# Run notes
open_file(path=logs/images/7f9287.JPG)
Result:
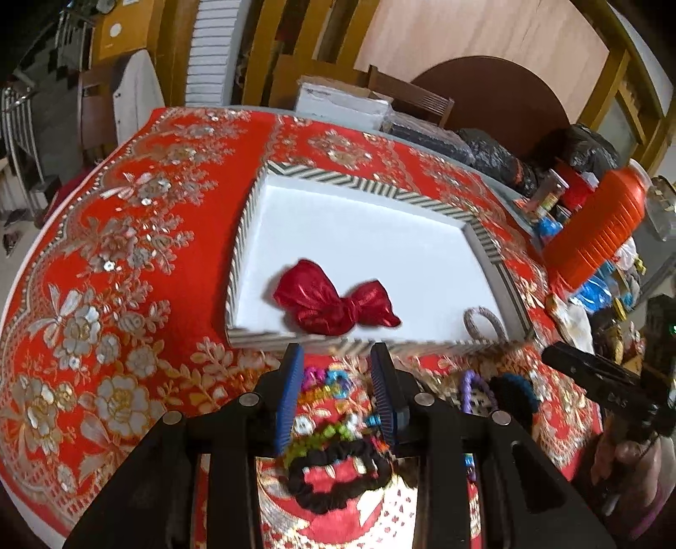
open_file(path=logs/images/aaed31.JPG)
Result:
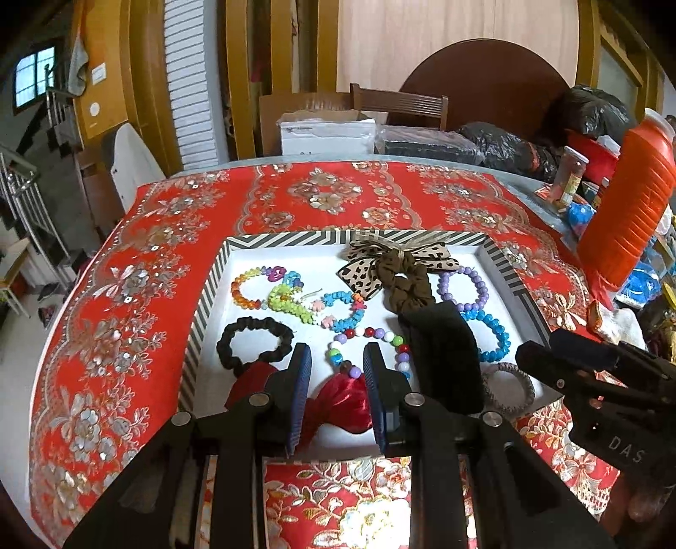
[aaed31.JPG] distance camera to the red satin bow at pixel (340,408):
17 centimeters
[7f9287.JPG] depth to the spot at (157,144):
33 centimeters
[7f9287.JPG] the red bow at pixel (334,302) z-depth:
21 centimeters
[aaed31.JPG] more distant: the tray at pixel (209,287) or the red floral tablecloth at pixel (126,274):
the red floral tablecloth
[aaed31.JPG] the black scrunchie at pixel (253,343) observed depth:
22 centimeters
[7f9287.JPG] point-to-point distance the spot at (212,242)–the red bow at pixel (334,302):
14 centimeters
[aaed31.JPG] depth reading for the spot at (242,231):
35 centimeters
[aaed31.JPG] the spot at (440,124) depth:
83 centimeters
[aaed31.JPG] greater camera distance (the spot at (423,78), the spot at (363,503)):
the spot at (423,78)
